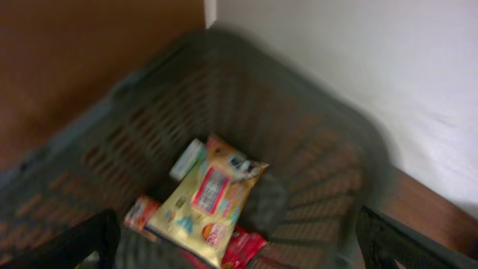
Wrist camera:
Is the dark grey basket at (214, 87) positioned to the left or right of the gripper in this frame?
left
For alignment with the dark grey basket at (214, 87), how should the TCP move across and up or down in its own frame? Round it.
left by 4 cm and down by 3 cm
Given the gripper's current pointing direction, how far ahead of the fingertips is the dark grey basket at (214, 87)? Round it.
31 cm
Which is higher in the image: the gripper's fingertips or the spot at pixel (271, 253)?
the gripper's fingertips
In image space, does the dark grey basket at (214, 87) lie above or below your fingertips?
above
